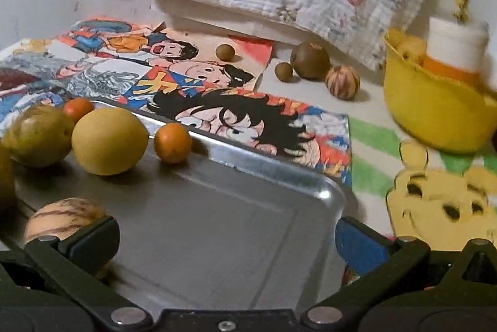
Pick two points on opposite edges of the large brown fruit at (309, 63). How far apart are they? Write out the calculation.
Real size ≈ 5.5 cm
Edges: (307, 79), (314, 43)
Size in pixels = √((314 − 307)² + (79 − 43)²) = 37 px
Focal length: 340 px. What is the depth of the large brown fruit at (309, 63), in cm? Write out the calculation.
Distance from the camera = focal length × real size / size in pixels = 340 × 5.5 / 37 = 50.5 cm
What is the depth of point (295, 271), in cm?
20.6
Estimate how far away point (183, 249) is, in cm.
21.6
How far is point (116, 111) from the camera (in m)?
0.260
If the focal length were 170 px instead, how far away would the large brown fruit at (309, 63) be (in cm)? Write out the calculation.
Distance from the camera = focal length × real size / size in pixels = 170 × 5.5 / 37 = 25.3 cm
